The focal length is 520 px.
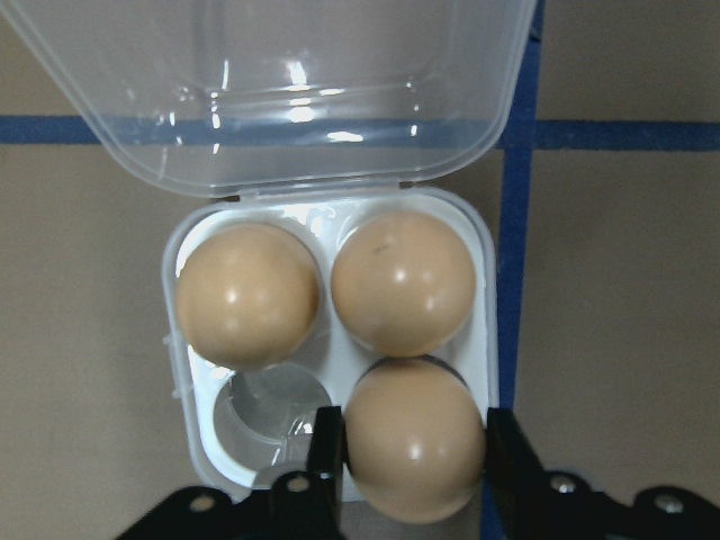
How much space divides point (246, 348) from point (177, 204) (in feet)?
0.257

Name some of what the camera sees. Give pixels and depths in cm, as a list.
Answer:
- egg tray (483, 338): 16.5 cm

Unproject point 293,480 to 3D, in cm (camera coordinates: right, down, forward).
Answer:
(-1.5, 4.5, 11.0)

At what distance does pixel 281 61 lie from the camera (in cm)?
18.0

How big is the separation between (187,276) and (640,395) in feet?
0.565

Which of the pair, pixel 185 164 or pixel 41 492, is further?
pixel 41 492

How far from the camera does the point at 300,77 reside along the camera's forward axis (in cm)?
18.1

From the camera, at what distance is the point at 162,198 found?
19.0cm

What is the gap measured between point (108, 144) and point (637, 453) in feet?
0.762

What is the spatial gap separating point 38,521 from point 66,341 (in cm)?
8.2

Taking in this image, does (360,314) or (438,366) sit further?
(438,366)

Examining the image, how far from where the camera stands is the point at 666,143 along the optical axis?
18.3 cm

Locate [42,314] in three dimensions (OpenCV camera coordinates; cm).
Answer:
(-12.4, 1.7, 19.9)

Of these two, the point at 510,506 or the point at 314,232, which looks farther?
the point at 314,232

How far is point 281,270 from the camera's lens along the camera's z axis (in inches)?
5.53

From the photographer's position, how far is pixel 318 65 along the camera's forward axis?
7.08 inches

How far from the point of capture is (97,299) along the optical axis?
0.198 m

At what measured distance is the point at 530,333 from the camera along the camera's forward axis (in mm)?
197
